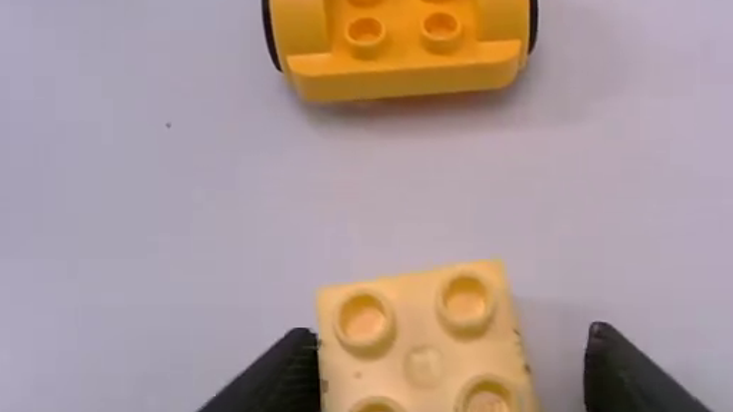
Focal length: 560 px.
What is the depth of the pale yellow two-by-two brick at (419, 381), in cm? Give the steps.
Actual size ≈ 3.1 cm
Edges: (320, 391), (529, 372)
Apparent size = √((529 - 320)² + (391 - 372)²) = 210 px
Depth = focal length × actual size / apparent size = 560 × 3.1 / 210 = 8.3 cm
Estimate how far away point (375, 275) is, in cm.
11.4
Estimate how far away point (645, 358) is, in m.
0.078
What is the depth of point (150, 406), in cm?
10.1
